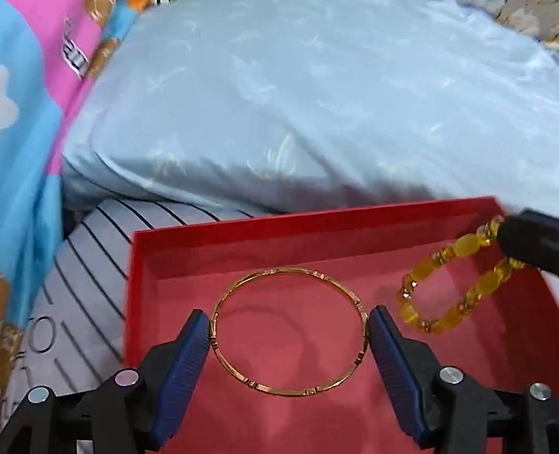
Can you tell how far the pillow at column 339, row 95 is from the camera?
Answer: ~0.278 m
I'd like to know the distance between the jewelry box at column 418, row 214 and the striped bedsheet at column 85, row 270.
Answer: ~0.227 m
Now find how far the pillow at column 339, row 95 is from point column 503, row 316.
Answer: ~0.231 m
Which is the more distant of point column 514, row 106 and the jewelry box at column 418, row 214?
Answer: Point column 514, row 106
